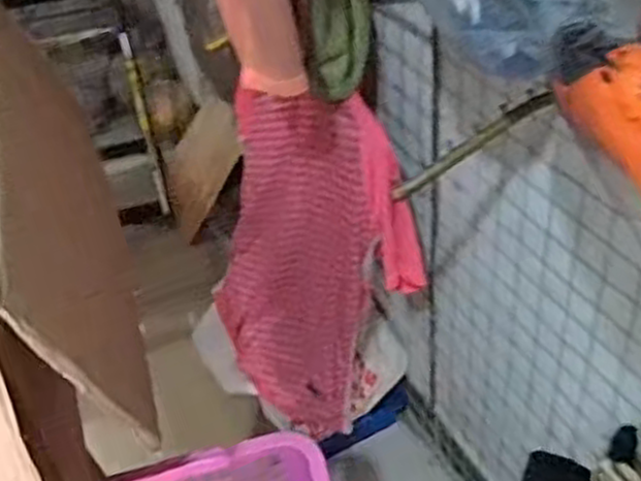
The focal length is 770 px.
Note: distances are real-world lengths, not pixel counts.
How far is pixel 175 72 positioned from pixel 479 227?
175.0 cm

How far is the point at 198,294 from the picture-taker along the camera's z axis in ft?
7.643

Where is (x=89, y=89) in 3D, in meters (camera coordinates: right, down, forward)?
(-0.799, -0.523, 2.616)

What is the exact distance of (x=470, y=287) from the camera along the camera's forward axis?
1.285m

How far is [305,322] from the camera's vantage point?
1458 millimetres

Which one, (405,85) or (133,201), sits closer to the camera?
(405,85)

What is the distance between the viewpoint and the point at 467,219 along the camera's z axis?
1.205m

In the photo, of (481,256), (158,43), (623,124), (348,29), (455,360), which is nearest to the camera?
(623,124)

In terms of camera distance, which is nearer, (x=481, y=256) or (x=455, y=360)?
(x=481, y=256)

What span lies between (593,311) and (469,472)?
69.0 cm

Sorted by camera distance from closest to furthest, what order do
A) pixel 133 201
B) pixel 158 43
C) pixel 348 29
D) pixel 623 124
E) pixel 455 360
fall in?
pixel 623 124, pixel 348 29, pixel 455 360, pixel 133 201, pixel 158 43

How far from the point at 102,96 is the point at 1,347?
220.6cm

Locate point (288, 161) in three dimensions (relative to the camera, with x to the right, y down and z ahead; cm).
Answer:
(-5.6, -14.0, 134.5)

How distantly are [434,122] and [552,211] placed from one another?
0.890 feet

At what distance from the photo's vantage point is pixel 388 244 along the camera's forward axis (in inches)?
46.39

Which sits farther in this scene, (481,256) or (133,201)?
(133,201)

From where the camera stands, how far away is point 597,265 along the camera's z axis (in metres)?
0.946

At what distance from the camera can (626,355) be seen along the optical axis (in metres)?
0.967

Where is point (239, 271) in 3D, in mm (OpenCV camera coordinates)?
(-161, 60, 1561)

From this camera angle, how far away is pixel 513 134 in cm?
100.6

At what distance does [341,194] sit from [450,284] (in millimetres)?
261

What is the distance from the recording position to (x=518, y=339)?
1207 millimetres

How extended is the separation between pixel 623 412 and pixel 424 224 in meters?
0.461
